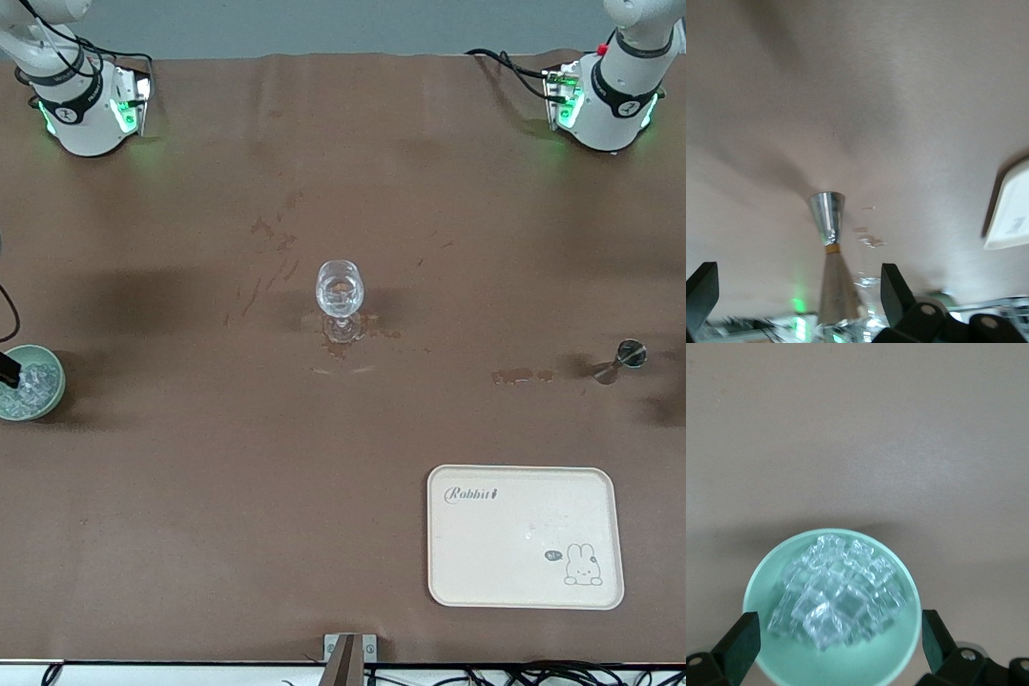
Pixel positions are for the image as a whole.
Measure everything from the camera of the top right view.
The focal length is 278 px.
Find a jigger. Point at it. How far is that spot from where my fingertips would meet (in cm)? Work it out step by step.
Where the fingertips would meet: pixel (799, 279), depth ≈ 16.4 cm
Jigger: pixel (829, 236), depth ≈ 26.9 cm
Ahead = object depth - fingertip depth = 26.9 - 16.4 = 10.5 cm
Right of the fingertips ≈ 2.2 cm
Down from the fingertips ≈ -0.2 cm
Distance = √(ahead² + right² + down²) = √(10.5² + 2.2² + (-0.2)²) = 10.7 cm
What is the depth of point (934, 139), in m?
0.22
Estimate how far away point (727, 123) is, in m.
0.18
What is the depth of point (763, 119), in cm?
18.0
